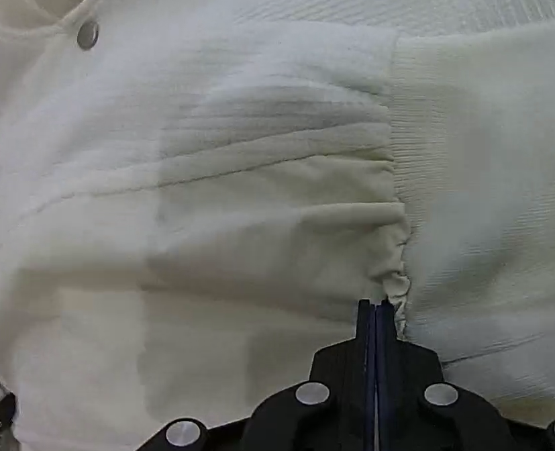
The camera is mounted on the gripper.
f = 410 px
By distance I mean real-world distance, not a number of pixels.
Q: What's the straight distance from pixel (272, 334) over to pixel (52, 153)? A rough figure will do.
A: About 151 mm.
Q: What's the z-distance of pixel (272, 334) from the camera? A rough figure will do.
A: It's about 132 mm away.
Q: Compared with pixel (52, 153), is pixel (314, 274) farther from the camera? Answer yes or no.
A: no
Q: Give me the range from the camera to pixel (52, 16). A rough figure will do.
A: The depth is 216 mm.
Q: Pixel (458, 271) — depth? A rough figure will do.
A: Roughly 103 mm from the viewpoint.
